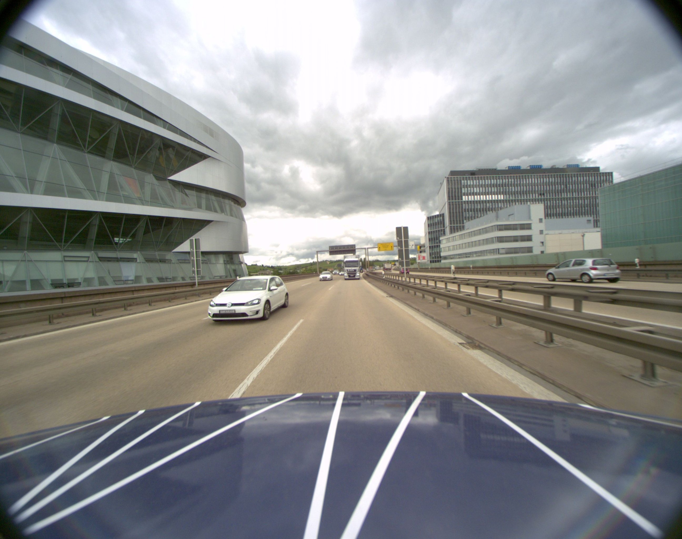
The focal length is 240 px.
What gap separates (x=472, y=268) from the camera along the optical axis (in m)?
34.2

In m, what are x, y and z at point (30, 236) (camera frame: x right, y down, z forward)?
(-37.11, -4.24, 28.51)

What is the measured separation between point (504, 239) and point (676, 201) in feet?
128

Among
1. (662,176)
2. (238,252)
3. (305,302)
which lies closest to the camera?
(305,302)

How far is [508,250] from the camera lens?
7431 cm

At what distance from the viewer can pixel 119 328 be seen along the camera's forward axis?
26.2ft

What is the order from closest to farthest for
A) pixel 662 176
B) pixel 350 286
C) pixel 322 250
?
pixel 350 286 → pixel 662 176 → pixel 322 250

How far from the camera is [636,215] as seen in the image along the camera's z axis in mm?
39630

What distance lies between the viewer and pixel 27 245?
2850 cm

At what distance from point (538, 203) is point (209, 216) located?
306ft

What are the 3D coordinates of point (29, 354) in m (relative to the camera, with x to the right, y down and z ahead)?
(-7.15, 1.88, 5.48)

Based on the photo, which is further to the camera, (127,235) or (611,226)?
(611,226)

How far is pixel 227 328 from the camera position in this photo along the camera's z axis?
24.3 ft

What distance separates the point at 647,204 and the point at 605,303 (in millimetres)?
56607

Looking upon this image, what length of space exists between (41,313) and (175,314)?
12.1 feet

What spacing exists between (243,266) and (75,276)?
3280cm

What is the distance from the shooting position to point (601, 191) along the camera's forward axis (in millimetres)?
44280

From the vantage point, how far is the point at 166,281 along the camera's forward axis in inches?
1676

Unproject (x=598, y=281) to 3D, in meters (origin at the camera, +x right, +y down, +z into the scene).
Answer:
(14.30, 0.50, 13.38)

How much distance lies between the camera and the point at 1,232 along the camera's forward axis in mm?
26495

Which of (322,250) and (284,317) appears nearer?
(284,317)

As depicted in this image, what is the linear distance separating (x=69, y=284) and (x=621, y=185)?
282 feet

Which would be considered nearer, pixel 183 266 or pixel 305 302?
pixel 305 302
